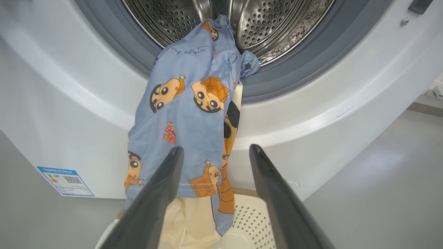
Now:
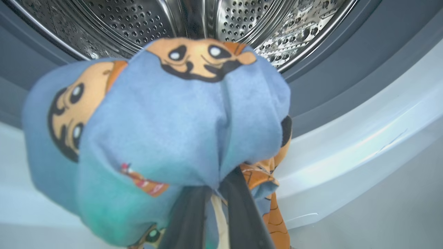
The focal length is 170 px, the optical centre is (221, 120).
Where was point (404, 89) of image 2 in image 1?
[346, 76]
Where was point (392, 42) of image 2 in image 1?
[332, 43]
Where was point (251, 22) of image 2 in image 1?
[267, 31]
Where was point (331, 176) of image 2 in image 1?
[298, 137]
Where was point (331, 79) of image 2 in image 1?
[297, 66]
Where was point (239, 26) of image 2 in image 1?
[257, 33]
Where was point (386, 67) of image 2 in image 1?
[325, 58]
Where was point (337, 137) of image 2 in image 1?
[302, 107]
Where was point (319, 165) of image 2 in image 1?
[291, 129]
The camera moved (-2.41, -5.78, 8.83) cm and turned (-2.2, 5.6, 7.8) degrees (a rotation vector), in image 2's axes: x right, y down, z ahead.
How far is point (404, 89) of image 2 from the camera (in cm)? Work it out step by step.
Same point in image 1: (346, 76)
Lens distortion: too large to triangulate
Depth by eye ≈ 13.2 cm
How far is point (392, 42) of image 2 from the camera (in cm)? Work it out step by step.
Same point in image 1: (332, 43)
Lens distortion: too large to triangulate
Depth by eye ≈ 11.3 cm
